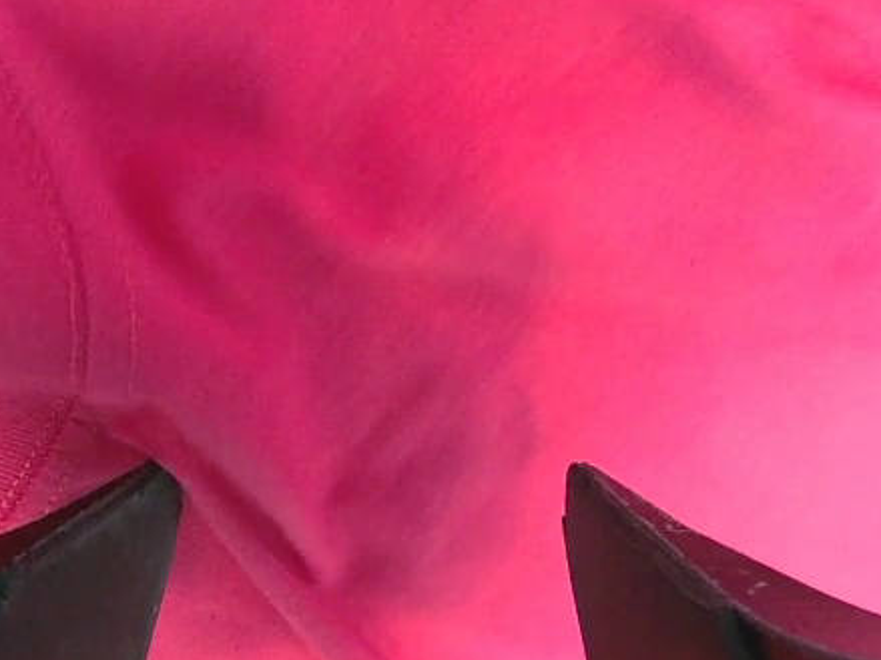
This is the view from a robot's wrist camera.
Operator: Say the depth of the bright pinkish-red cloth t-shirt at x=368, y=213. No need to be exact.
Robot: About 14 cm
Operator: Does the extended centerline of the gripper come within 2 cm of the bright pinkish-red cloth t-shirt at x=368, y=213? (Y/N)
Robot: N
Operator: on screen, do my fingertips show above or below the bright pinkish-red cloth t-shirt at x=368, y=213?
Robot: Below
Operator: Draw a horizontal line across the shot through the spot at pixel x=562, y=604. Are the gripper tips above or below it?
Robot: Above
